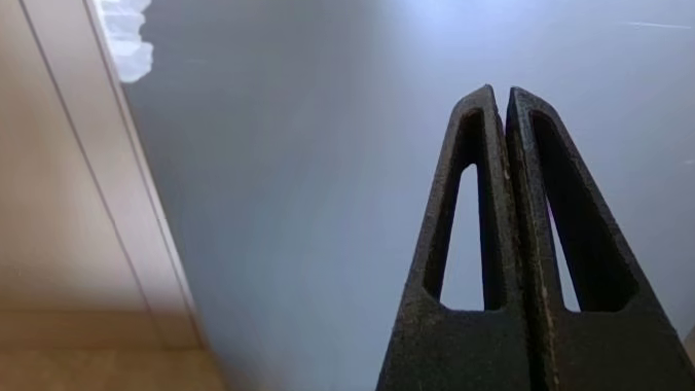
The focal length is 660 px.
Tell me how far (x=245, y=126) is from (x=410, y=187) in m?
0.160

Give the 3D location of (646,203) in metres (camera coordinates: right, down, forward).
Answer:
(0.296, 0.008, 0.637)

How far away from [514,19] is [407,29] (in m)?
0.080

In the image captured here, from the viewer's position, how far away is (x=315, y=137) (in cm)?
57.3

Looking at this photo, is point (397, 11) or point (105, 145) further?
point (105, 145)

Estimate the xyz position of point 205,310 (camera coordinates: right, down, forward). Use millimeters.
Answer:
(-155, 124, 792)

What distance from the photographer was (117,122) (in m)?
0.685

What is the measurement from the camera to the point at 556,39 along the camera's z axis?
0.489 m

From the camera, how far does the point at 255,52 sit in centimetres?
50.7

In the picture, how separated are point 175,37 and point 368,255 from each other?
1.010 feet

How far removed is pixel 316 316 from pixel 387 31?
0.411m

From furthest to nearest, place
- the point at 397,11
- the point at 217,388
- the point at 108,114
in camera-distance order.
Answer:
the point at 217,388 > the point at 108,114 > the point at 397,11

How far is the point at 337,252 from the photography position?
27.63 inches

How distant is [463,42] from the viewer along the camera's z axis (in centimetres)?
49.3

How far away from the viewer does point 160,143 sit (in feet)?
1.917

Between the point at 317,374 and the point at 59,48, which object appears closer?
the point at 59,48

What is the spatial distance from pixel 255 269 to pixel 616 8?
0.445m

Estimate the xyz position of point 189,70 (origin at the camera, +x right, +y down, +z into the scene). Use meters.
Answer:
(-0.118, -0.096, 0.522)

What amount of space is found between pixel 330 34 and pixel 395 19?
1.94 inches

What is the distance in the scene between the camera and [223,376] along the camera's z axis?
92.9 centimetres

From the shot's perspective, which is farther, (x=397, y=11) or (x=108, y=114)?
(x=108, y=114)

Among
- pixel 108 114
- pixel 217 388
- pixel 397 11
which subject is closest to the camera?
pixel 397 11

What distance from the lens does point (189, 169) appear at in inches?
23.98
